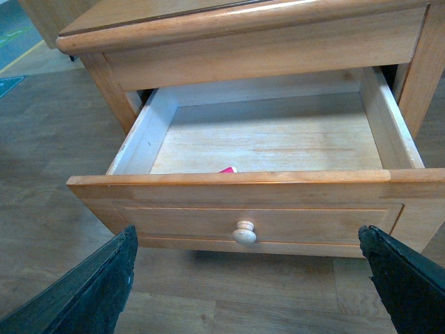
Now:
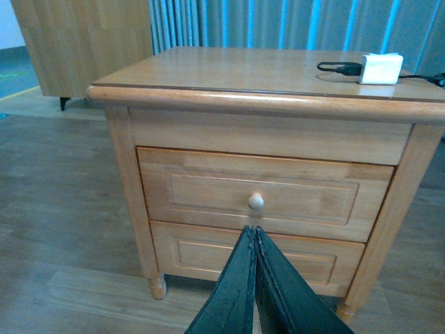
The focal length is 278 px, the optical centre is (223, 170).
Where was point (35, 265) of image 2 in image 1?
[83, 212]
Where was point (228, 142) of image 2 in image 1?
[214, 71]
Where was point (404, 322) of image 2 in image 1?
hidden
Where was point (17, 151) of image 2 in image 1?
[43, 111]
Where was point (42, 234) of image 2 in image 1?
hidden
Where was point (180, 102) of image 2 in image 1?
[150, 37]
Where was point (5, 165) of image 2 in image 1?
[36, 127]
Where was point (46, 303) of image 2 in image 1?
[98, 241]
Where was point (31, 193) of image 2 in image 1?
[64, 149]
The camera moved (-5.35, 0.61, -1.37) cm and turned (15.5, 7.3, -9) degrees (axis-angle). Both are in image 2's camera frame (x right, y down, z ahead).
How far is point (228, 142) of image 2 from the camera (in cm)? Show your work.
Match in image 1: (214, 71)
Lens distortion: small
Without the rotation = (214, 71) rotated by (-15.5, -7.3, 9) degrees = (189, 146)
Disparity in x = 189 - 228 = -39 px
Pixels from centre = 189 - 223 = -34 px
Depth = (focal length × move right - pixels from centre × move ahead) / disparity = (278 × (-5.35) - (-34) × (-1.37)) / (-39) = (-1487.3 - 46.58) / (-39) = -1533.88 / (-39) = 39.3 cm
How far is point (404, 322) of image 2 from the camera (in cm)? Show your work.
Match in image 1: hidden, so can't triangulate
Estimated depth ≈ 59.8 cm
